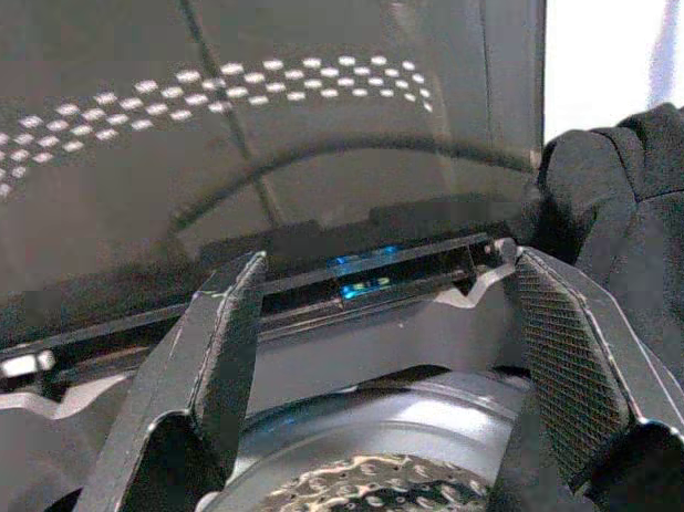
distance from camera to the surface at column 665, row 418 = 63 mm.
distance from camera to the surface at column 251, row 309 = 94 mm.
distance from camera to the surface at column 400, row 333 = 340 mm.
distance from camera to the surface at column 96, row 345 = 305 mm.
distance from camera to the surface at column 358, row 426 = 412 mm.
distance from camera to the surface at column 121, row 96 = 251 mm.
